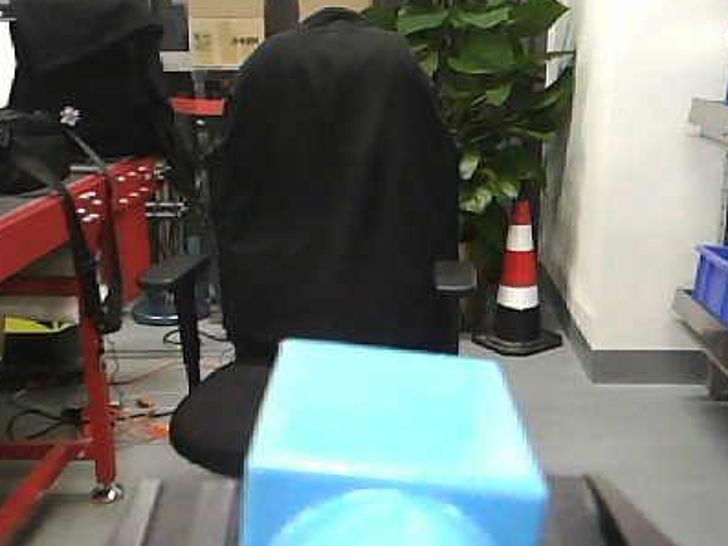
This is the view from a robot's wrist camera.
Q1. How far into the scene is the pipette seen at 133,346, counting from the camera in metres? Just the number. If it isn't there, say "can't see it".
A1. can't see it

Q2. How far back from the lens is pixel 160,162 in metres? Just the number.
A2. 2.53

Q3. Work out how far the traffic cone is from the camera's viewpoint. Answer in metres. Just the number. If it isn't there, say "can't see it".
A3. 3.02

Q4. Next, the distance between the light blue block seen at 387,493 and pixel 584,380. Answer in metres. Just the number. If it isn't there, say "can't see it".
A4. 2.88

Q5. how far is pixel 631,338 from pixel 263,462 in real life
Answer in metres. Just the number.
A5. 2.85

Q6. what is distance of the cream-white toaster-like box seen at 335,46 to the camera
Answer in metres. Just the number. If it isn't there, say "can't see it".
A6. can't see it

